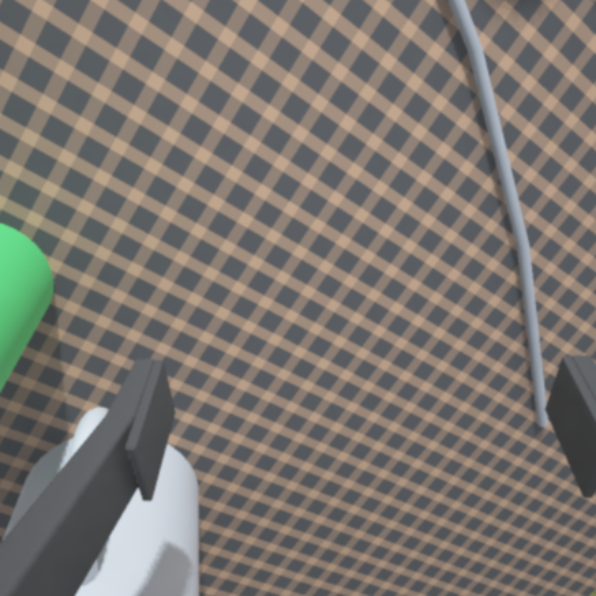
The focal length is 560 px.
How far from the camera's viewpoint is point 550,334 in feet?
0.82

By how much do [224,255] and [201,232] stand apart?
0.041ft

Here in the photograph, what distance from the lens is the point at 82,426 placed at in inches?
7.05

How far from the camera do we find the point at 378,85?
0.19 metres

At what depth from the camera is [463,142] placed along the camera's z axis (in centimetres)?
20.6

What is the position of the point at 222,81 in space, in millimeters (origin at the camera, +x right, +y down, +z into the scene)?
(-25, -72, 184)

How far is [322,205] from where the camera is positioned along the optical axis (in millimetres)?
208

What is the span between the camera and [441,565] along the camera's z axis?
0.998 ft

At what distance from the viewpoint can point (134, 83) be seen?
181 mm

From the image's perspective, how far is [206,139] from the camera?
0.628 ft

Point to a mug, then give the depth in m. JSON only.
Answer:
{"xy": [131, 573], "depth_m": 0.178}

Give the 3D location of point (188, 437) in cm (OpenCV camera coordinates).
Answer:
(-4.7, 5.9, 24.2)
